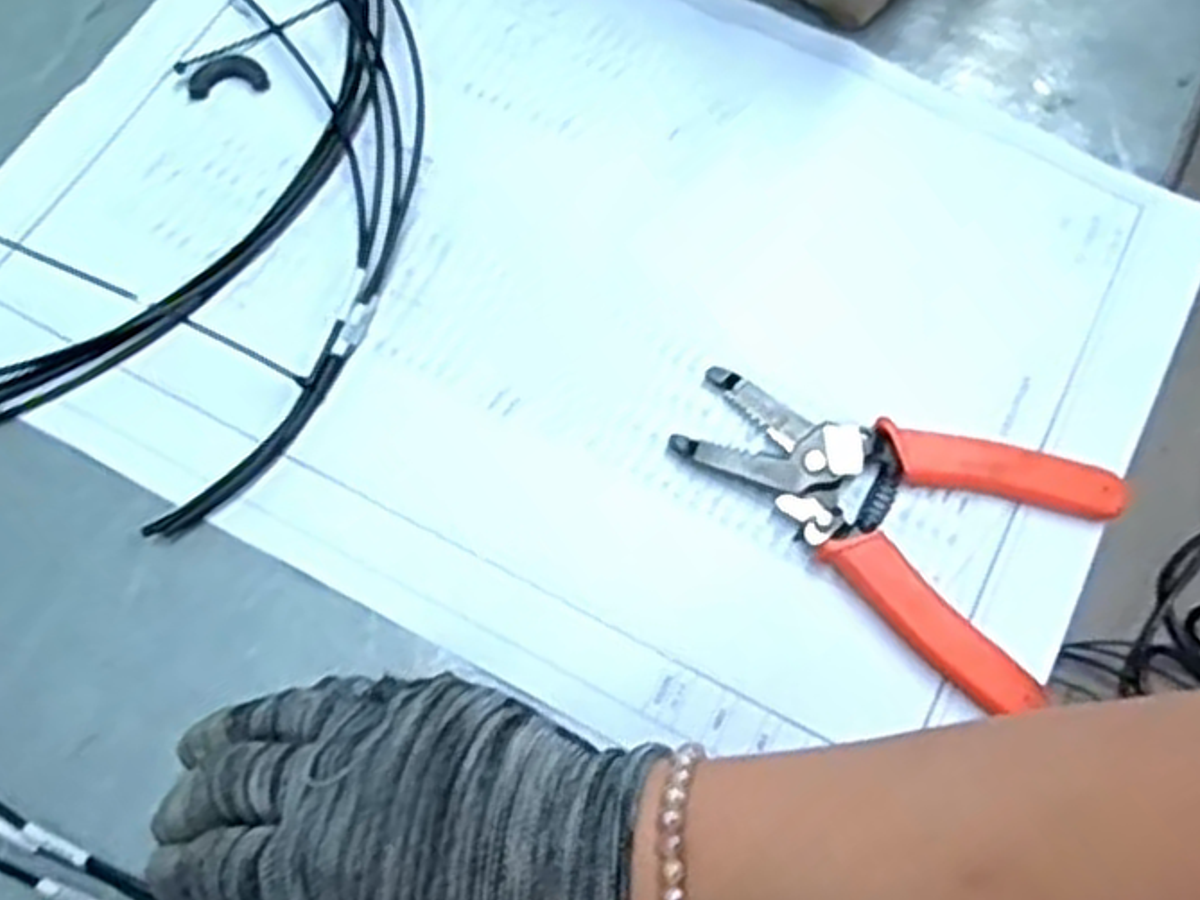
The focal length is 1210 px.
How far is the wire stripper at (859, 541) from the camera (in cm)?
41.5
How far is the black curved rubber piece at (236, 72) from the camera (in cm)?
47.8
